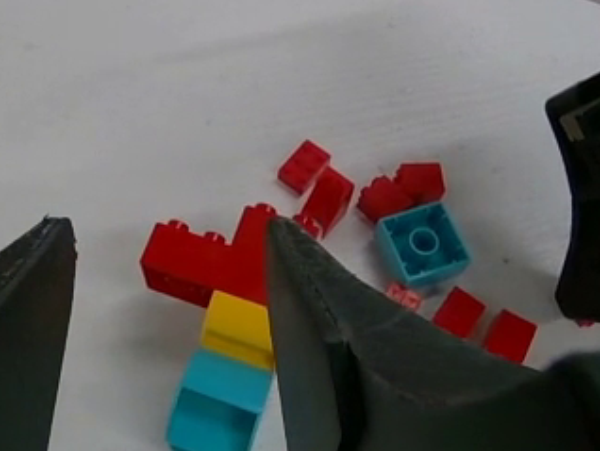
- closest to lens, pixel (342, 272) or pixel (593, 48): pixel (342, 272)
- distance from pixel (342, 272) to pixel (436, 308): 25.0 cm
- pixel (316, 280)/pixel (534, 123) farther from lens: pixel (534, 123)
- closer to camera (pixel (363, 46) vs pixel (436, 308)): pixel (436, 308)
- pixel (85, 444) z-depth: 31.8 cm
